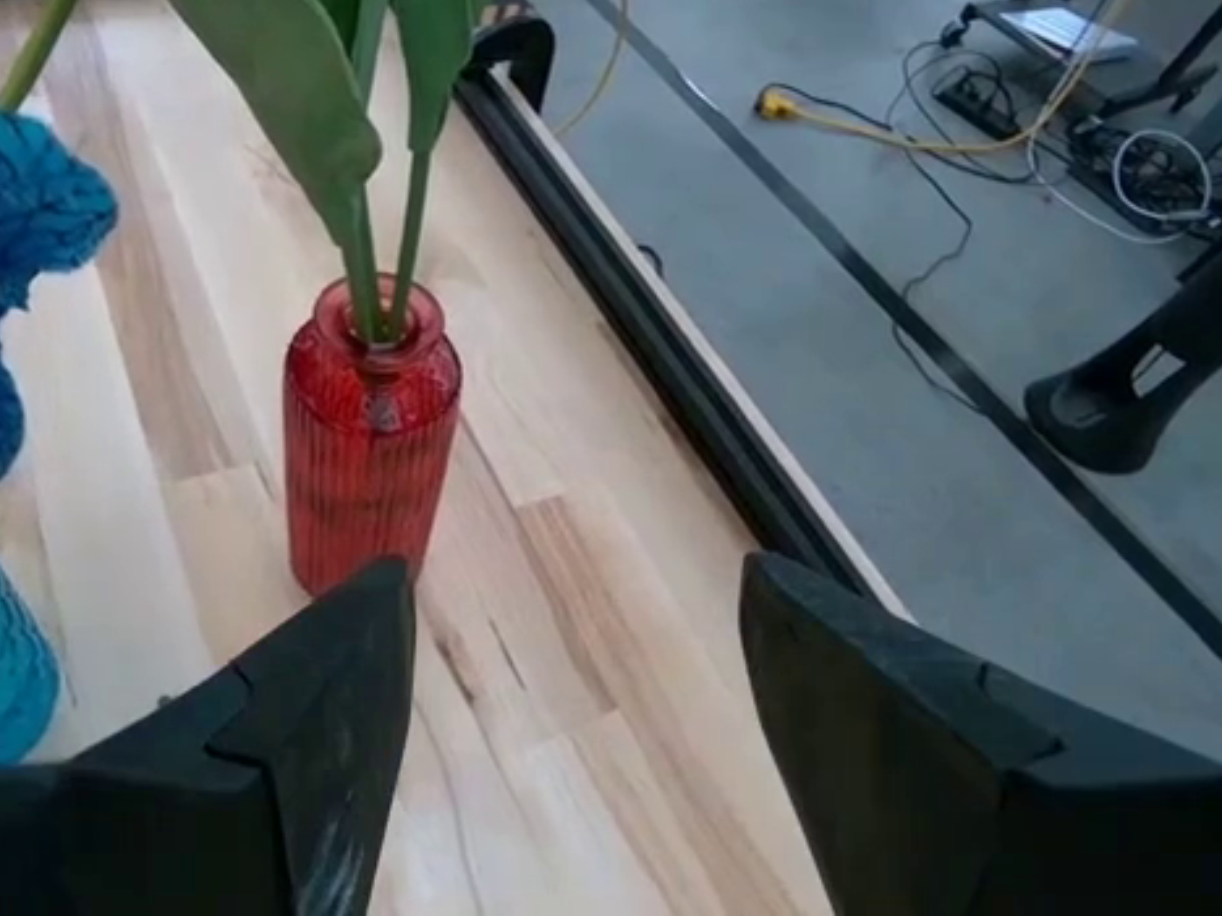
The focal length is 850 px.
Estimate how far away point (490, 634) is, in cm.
32.3
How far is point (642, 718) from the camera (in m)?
0.315
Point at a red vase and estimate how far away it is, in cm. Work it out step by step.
Location: (372, 446)
Opposite edges: (283, 438), (453, 438)
Size in pixels = 453 − 283 = 170 px
Actual size ≈ 5.1 cm
Depth = focal length × actual size / size in pixels = 850 × 5.1 / 170 = 25.5 cm
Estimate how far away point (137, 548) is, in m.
0.318
